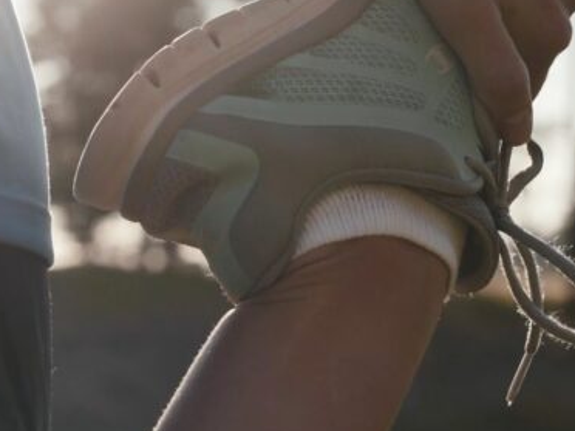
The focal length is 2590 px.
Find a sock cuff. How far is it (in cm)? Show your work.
Pixel: (384, 221)
Edges: (309, 212), (467, 234)
Size in pixels = √((467 − 309)² + (234 − 212)²) = 160 px
Real size ≈ 7.5 cm
Depth = focal length × real size / size in pixels = 2590 × 7.5 / 160 = 121.4 cm
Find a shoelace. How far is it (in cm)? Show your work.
Pixel: (526, 260)
Edges: (501, 145), (566, 346)
Size in pixels = √((566 − 501)² + (346 − 145)²) = 211 px
Real size ≈ 11.0 cm
Depth = focal length × real size / size in pixels = 2590 × 11.0 / 211 = 135.0 cm
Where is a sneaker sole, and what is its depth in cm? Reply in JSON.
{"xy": [226, 62], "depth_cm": 127.1}
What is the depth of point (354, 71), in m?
1.28
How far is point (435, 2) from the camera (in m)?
1.29
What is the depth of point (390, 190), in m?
1.23
